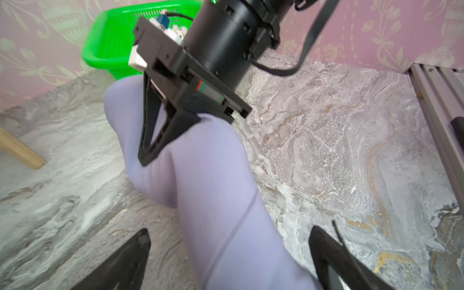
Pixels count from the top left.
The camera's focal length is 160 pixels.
The TCP, moving up or down in the tool frame to center on the green basket at x=107, y=48, needs to go 9.7 centimeters up.
In the pointing direction, the distance still to close between the jaws and the green basket at x=107, y=48 is 28.5 centimeters.
The arm's lateral step to align the jaws with the green basket at x=107, y=48 is 23.1 centimeters left.
